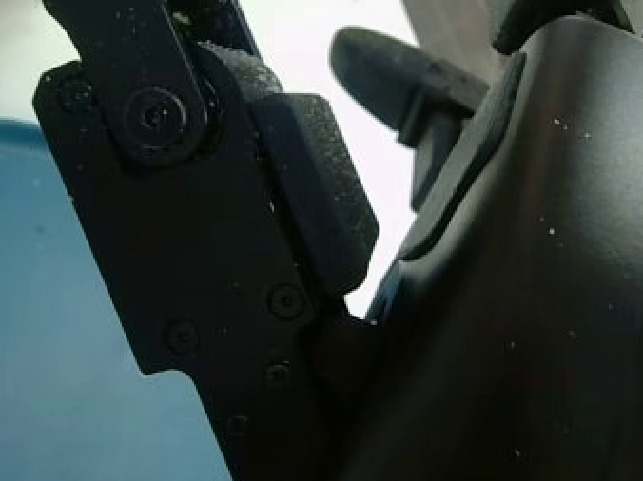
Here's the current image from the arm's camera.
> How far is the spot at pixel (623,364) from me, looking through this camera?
approximately 5.9 centimeters
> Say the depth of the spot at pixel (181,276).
approximately 7.7 centimeters
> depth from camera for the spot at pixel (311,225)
approximately 7.7 centimeters
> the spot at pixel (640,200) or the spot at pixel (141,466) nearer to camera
the spot at pixel (640,200)
